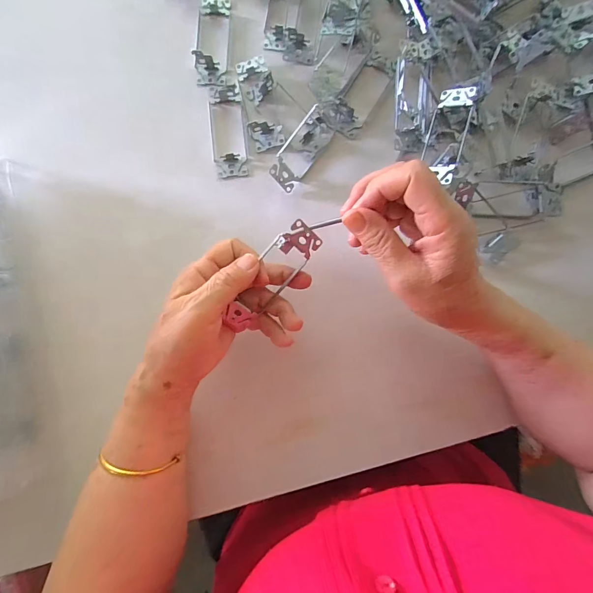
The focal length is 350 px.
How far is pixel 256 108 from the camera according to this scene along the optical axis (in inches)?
15.30

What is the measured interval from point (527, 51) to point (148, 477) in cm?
54.3

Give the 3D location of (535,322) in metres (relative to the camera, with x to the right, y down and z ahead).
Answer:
(0.185, 0.020, 0.273)

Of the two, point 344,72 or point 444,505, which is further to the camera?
point 344,72

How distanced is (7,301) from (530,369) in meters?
0.47

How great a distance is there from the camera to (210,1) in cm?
40.0

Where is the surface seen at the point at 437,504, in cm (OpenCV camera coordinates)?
(10.0, 14.8, 25.0)

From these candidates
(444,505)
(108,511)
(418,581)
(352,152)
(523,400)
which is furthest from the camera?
(352,152)

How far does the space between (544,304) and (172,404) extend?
0.40m

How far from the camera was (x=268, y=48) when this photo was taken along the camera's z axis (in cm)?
39.6

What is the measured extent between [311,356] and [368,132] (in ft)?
0.82

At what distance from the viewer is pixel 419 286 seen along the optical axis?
0.25 metres

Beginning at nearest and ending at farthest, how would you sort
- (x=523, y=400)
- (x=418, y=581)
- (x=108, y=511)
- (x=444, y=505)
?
(x=418, y=581) < (x=444, y=505) < (x=108, y=511) < (x=523, y=400)

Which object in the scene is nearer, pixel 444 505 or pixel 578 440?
pixel 444 505

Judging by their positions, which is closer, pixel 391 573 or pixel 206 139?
pixel 391 573

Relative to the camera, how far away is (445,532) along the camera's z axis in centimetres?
23.3

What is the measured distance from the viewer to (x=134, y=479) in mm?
288

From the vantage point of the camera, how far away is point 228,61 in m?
0.39

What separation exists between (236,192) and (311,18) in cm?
21.5

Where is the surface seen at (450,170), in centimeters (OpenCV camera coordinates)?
(15.0, -12.3, 34.2)

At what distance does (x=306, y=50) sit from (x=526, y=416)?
0.44 m

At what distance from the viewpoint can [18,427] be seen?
1.036ft

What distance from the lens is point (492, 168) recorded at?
38.4cm
